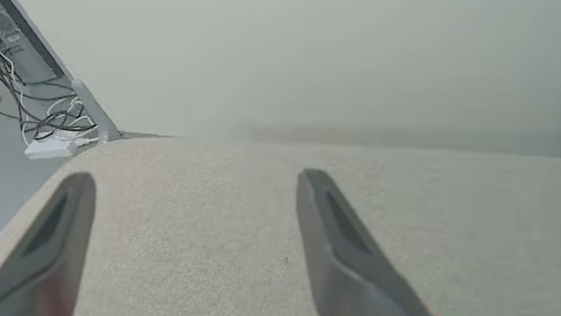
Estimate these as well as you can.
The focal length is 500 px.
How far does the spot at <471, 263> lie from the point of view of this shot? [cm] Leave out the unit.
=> 34
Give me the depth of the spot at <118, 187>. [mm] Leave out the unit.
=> 506
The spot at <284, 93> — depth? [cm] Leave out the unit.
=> 83
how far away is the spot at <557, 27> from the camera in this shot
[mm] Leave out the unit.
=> 554
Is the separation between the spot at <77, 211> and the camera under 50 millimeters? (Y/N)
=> N
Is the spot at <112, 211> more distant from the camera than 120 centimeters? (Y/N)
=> N
